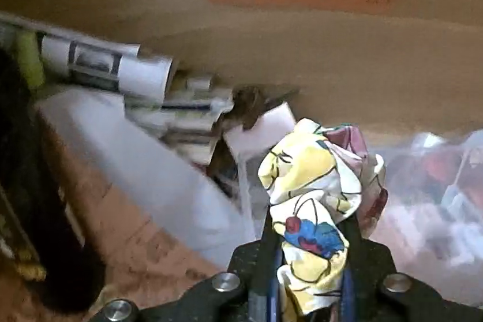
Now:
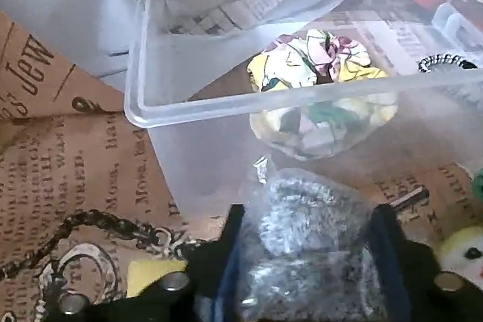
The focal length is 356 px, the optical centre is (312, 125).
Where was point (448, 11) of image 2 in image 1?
[454, 192]
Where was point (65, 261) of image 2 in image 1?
out of view
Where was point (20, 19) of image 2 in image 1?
[142, 205]
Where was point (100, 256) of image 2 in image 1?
out of view
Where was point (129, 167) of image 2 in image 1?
hidden
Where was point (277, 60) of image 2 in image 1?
hidden
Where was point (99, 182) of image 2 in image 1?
out of view
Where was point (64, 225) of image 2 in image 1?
out of view
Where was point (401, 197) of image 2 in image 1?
out of view
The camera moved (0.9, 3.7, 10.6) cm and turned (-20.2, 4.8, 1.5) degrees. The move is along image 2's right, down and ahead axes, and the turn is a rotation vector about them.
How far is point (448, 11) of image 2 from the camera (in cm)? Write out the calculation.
Same point in image 1: (454, 192)
Lens distortion: too large to triangulate
Estimated depth ≈ 30.0 cm
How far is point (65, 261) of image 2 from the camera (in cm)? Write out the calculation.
Same point in image 1: out of view, so can't triangulate
Estimated depth ≈ 12.0 cm
